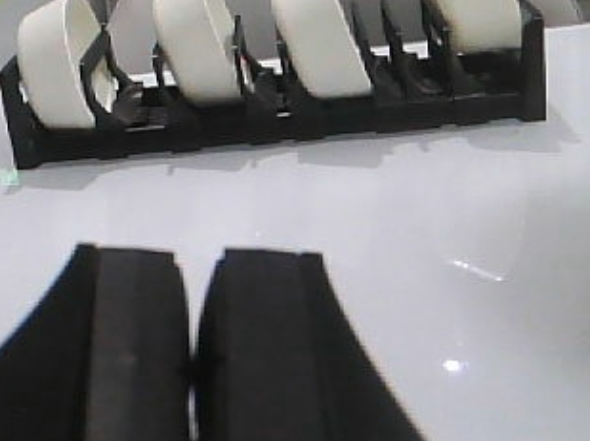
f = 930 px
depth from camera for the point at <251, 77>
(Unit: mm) I'd say 761mm.
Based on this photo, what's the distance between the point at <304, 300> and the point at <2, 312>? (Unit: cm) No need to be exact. Roughly 45cm in a straight line.
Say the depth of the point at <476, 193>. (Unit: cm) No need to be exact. That's 60cm.
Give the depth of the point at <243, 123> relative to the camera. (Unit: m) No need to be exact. Its depth is about 0.70m.
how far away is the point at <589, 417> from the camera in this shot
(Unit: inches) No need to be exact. Around 16in.
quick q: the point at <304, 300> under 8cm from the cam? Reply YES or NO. NO
